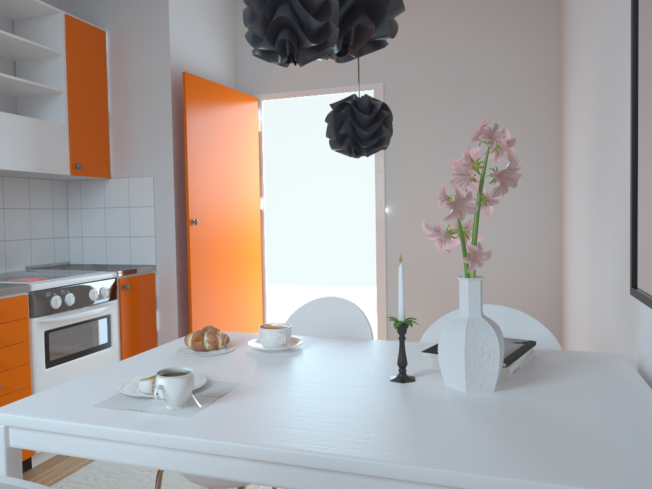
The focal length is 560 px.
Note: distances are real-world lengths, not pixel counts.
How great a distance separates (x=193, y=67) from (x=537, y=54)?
220cm

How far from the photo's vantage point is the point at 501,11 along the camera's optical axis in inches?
143

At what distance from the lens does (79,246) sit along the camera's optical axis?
3.70 metres

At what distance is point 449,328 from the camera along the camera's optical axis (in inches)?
48.0

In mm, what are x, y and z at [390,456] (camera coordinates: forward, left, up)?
(883, -128, -342)

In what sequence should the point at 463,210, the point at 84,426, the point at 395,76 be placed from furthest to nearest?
1. the point at 395,76
2. the point at 463,210
3. the point at 84,426

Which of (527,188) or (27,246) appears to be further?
(527,188)

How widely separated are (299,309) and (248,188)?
2132 millimetres

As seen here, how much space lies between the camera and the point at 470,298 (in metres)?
1.21

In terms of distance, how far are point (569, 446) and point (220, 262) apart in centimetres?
298

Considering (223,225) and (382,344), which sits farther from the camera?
(223,225)

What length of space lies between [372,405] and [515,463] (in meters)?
0.33

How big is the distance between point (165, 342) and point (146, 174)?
41.5 inches

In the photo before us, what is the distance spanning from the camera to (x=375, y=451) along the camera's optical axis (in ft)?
2.96

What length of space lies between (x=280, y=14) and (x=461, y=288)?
678 millimetres

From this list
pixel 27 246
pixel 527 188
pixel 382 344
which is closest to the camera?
pixel 382 344

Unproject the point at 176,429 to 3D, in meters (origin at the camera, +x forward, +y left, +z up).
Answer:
(1.02, 0.24, -0.34)

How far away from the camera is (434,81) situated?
380cm

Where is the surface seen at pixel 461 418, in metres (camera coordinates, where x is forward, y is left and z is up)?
(1.04, -0.28, -0.33)

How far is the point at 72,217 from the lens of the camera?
3706 mm

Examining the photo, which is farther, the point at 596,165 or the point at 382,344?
the point at 596,165

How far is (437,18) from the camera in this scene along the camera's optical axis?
3772 mm

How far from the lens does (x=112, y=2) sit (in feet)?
11.6
